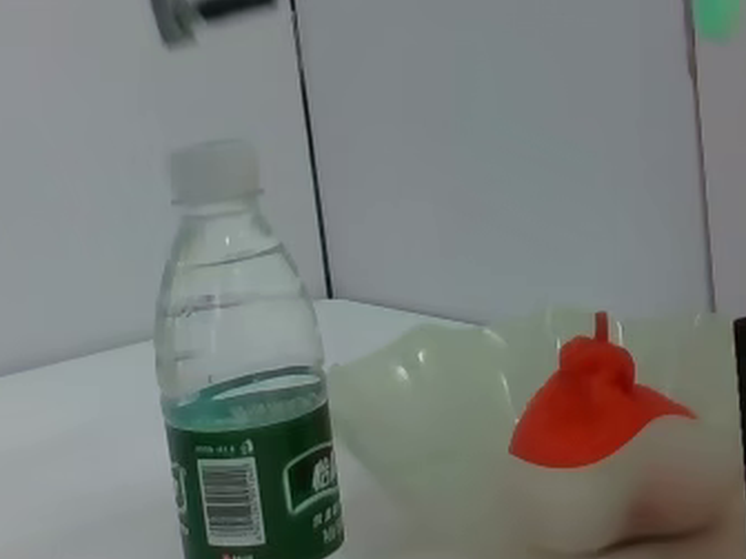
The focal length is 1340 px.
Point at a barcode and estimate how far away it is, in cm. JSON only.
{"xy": [227, 480], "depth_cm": 46.0}
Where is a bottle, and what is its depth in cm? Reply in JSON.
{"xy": [236, 329], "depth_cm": 46.0}
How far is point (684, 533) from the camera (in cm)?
52.7
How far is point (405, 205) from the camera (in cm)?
97.3
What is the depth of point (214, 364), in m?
0.459
